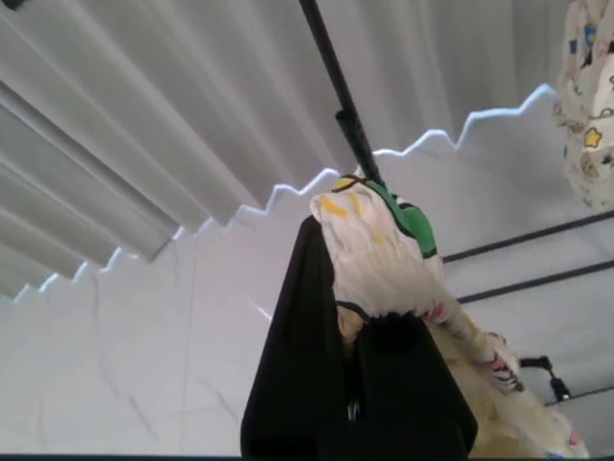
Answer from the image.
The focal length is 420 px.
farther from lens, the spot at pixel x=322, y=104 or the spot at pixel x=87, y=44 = spot at pixel x=322, y=104
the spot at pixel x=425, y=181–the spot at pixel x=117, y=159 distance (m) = 1.06
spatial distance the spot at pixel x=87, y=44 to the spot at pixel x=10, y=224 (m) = 0.91
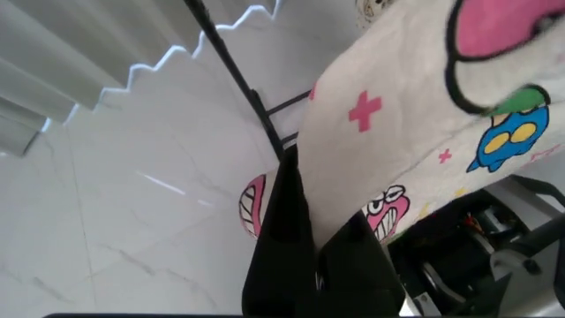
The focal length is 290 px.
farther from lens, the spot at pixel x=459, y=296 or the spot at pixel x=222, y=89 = spot at pixel x=222, y=89
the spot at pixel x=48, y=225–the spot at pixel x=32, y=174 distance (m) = 0.26
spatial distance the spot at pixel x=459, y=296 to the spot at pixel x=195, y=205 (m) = 0.87
